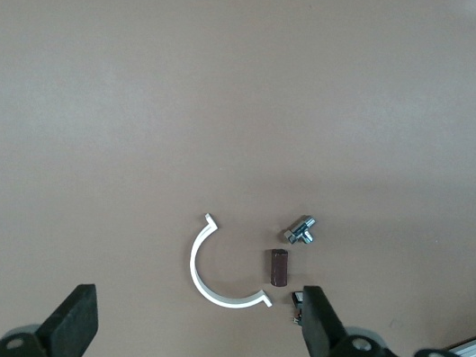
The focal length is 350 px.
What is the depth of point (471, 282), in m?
0.67
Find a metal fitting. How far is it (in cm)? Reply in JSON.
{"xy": [300, 231], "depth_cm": 61.9}
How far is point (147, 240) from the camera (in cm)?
62.5
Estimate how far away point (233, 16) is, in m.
0.60
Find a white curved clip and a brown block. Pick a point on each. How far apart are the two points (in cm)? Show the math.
White curved clip: at (194, 266), depth ≈ 61.9 cm
Brown block: at (279, 265), depth ≈ 62.2 cm
Offset in the image plane ≈ 15.1 cm
Depth offset = 62.2 − 61.9 = 0.3 cm
Straight-line distance = √(offset in the image plane² + depth offset²) = √(15.1² + 0.3²) = 15.1 cm
